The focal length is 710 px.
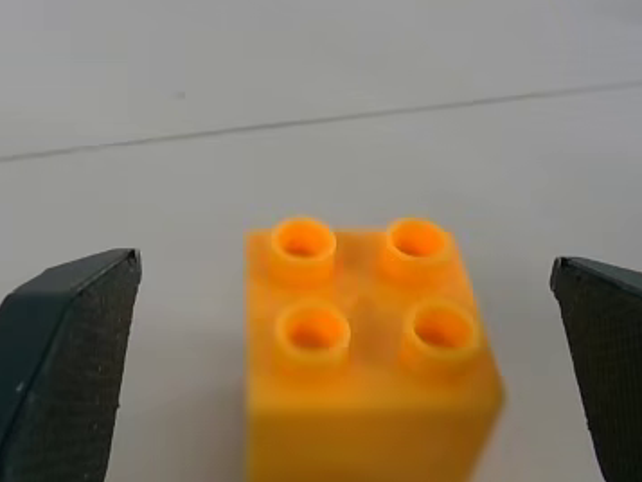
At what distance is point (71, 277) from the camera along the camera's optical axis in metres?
0.084

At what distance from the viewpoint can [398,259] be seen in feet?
0.338

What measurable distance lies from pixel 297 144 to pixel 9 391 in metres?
0.131

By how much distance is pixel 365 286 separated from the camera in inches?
4.12

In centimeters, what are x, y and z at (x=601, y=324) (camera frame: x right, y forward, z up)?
(3.6, 9.2, -1.1)

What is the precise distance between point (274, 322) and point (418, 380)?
0.068 ft

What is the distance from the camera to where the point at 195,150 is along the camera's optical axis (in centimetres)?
18.1

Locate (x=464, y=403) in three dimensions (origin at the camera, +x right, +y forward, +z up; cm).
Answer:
(1.8, 8.9, -2.0)

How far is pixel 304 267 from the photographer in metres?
0.101

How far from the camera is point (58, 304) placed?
73mm

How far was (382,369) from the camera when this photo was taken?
0.094 meters

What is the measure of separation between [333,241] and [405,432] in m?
0.028

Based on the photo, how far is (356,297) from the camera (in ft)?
0.338

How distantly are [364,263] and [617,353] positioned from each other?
0.038 metres

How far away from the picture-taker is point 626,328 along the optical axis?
0.276 ft

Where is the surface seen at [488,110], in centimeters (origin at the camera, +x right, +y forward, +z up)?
(4.8, 20.4, 3.7)
